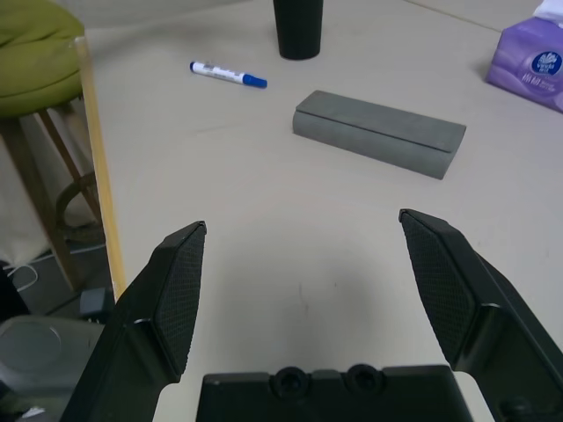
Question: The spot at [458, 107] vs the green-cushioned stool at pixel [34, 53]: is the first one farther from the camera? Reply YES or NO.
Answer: NO

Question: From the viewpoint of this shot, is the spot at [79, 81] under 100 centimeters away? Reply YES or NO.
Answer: YES

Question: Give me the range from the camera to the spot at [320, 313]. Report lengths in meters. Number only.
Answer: 0.221

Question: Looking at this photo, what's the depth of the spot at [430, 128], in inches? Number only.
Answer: 12.1

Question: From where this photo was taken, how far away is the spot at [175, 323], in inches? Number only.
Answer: 3.6

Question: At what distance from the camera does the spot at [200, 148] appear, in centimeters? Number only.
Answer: 36.3

